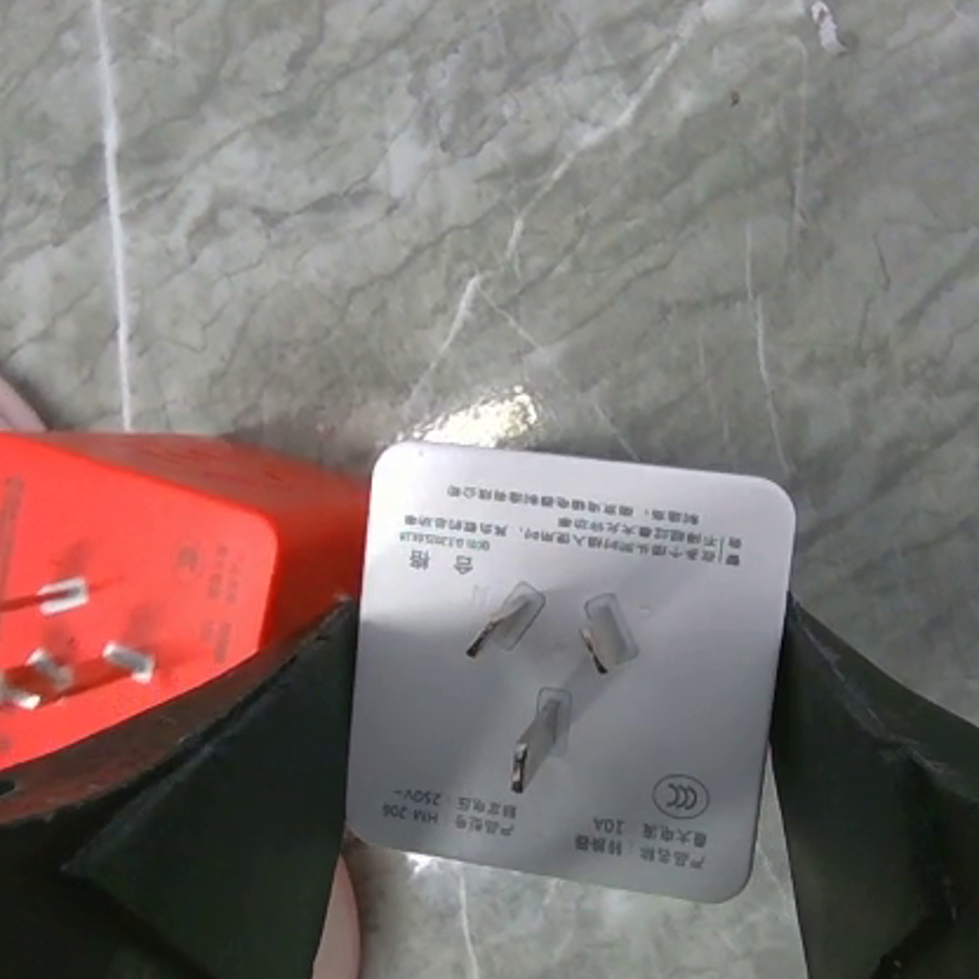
Q1. Where should a robot be, right or left of the bright red plug at (x=125, y=565), to push it away from the side edge of the picture it's nearest?
A1. left

Q2. To carry the bright red plug at (x=125, y=565) over to the white cube adapter at (x=570, y=617), should the arm head toward the right side of the frame?
A2. yes

